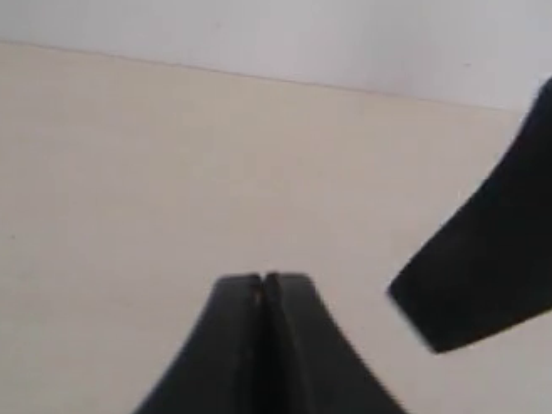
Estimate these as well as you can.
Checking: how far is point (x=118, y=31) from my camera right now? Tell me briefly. It's about 65.0 cm away.
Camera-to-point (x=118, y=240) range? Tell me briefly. Somewhere near 50.0 cm.
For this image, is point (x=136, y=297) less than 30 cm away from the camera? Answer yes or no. No.
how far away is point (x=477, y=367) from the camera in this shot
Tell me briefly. Maybe 51.1 cm.
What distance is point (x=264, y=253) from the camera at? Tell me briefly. Approximately 53.1 cm.
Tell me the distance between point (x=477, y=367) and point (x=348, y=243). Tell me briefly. roughly 11.5 cm
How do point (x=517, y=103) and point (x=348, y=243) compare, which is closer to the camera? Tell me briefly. Point (x=348, y=243), it seems.
